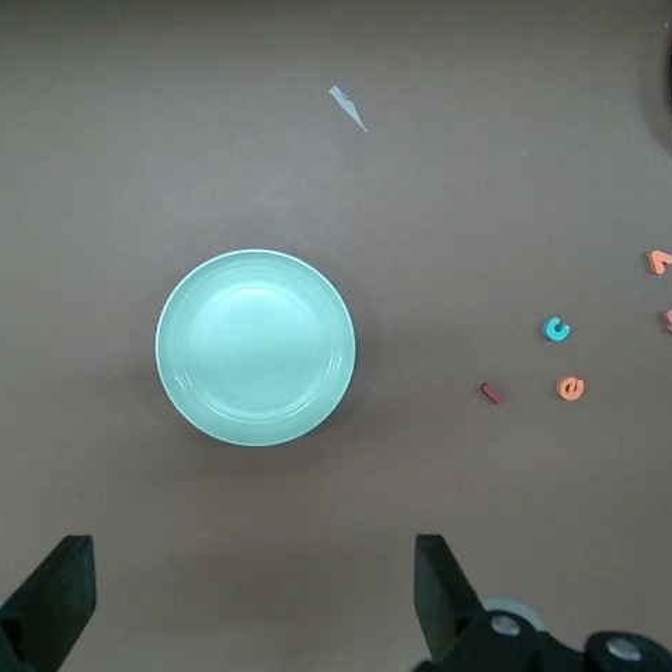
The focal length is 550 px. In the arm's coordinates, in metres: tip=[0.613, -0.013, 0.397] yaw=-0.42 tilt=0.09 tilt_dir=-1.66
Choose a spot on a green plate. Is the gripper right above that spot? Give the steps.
Green plate: at (256, 334)
Where the gripper would land: (269, 335)
Offset right in the picture ~ -0.014 m
Offset up in the picture ~ 0.001 m
Picture right, in the arm's axes = (cos(yaw), sin(yaw)) = (cos(-0.42), sin(-0.42)) = (0.913, -0.408)
Picture up, in the arm's axes = (-sin(yaw), cos(yaw)) = (0.408, 0.913)
Move = offset right * picture right + offset up * picture up = -0.014 * (0.913, -0.408) + 0.001 * (0.408, 0.913) = (-0.012, 0.007) m
Target = tip + move = (0.613, -0.013) + (-0.012, 0.007) = (0.601, -0.006) m
Length of the move = sqrt((-0.012)**2 + 0.007**2) = 0.014 m
Lined up (within 0.02 m)? 0.014 < 0.02, so yes
